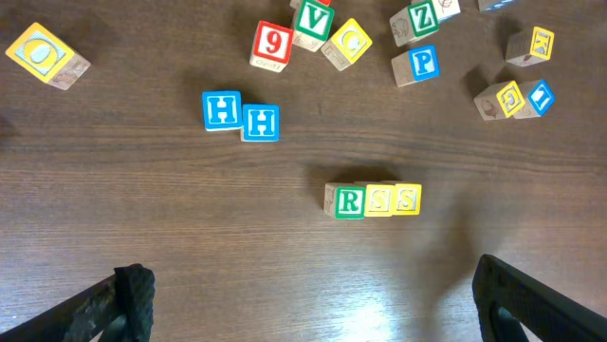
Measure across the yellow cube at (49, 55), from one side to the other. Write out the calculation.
Actual span ≈ 3.0 cm
Opposite edges: (35, 75), (60, 41)
Apparent span = √((60 - 35)² + (75 - 41)²) = 42 px
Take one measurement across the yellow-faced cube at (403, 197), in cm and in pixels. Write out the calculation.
Actual span ≈ 3.2 cm
Opposite edges: (403, 182), (403, 215)
Apparent span = 215 - 182 = 33 px
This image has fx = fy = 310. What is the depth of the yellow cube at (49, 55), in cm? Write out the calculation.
Depth = focal length × actual span / apparent span = 310 × 3.0 / 42 = 22.1 cm
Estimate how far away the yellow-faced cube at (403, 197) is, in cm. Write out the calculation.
Depth = focal length × actual span / apparent span = 310 × 3.2 / 33 = 30.1 cm
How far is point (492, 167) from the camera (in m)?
0.37
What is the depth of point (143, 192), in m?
0.27
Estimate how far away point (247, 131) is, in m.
0.26
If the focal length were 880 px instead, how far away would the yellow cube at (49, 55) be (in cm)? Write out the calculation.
Depth = focal length × actual span / apparent span = 880 × 3.0 / 42 = 62.9 cm
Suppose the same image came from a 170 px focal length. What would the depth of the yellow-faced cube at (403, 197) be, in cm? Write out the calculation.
Depth = focal length × actual span / apparent span = 170 × 3.2 / 33 = 16.5 cm
